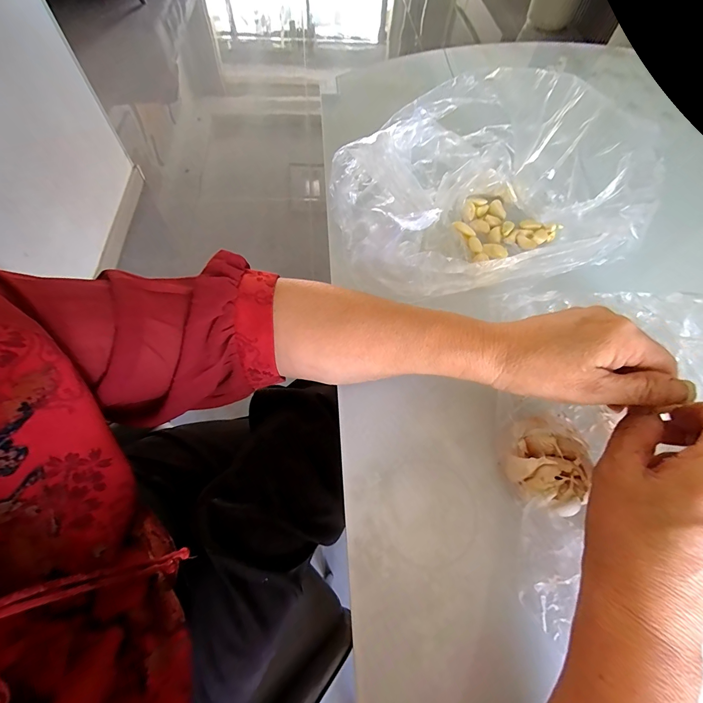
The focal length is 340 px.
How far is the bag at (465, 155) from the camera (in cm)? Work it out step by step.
Edge pixels: (330, 204), (658, 144)
Real size ≈ 30.9 cm
Size in pixels = √((658 − 330)² + (204 − 144)²) = 333 px
Depth = focal length × real size ÷ size in pixels = 340 × 30.9 ÷ 333 = 31.5 cm
